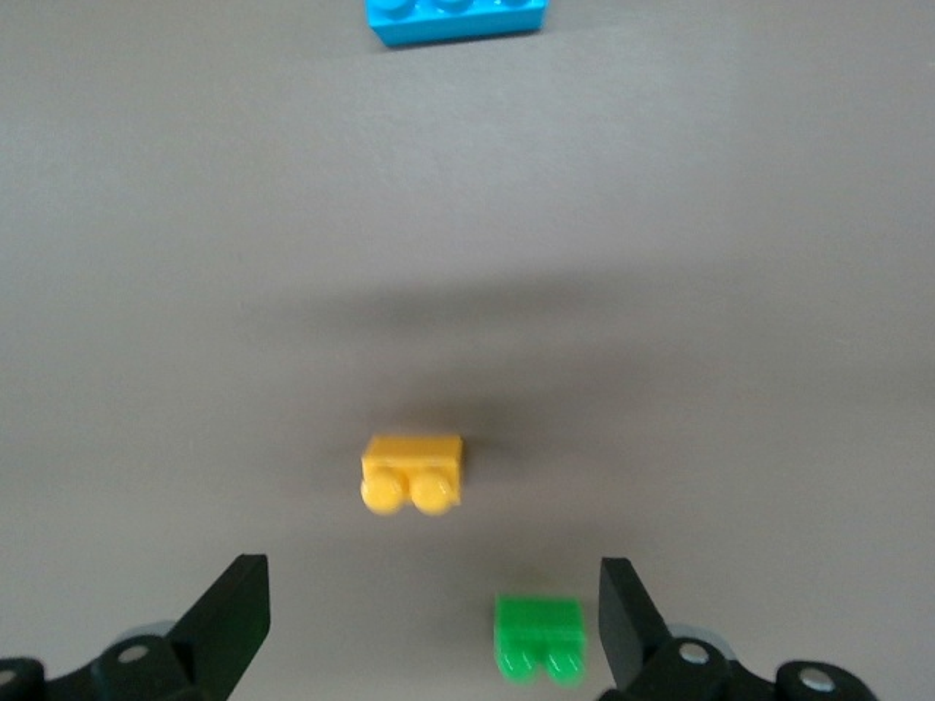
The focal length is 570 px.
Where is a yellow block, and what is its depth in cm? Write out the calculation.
Pixel: (414, 473)
Opposite edges: (361, 474), (462, 474)
Size in the image = 462 - 361 = 101 px
Real size ~ 6.5 cm
Depth = focal length * real size / size in the image = 570 * 6.5 / 101 = 36.7 cm
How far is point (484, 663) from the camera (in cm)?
45.1
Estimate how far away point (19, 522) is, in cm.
43.0
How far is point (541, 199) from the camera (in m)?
0.353
